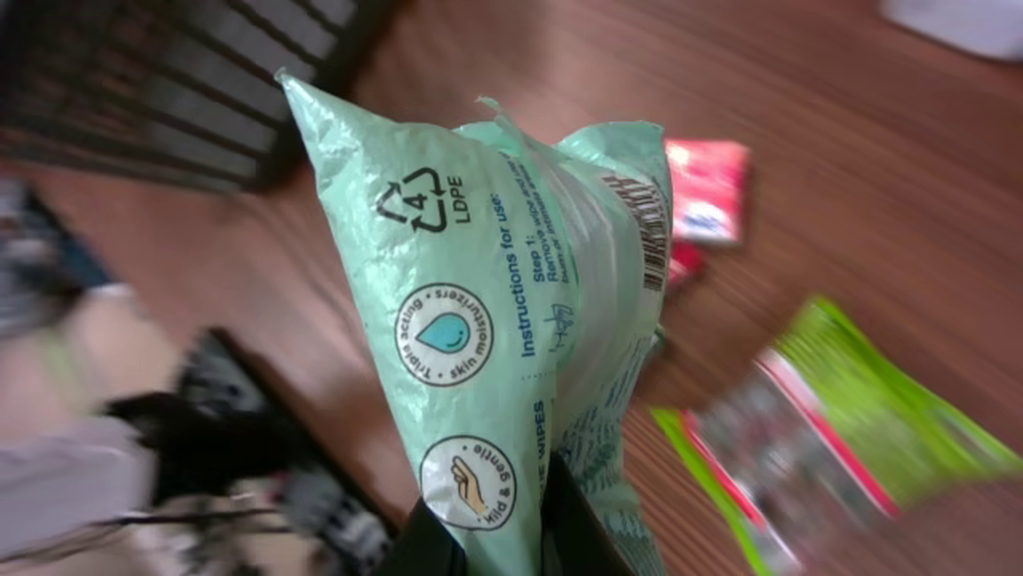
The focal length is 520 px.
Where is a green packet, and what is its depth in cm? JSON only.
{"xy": [828, 442], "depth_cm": 34.2}
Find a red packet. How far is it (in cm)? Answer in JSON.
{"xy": [705, 162], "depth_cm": 38.9}
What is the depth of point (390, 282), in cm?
6.8
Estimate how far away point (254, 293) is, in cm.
55.5
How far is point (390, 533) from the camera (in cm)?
46.1
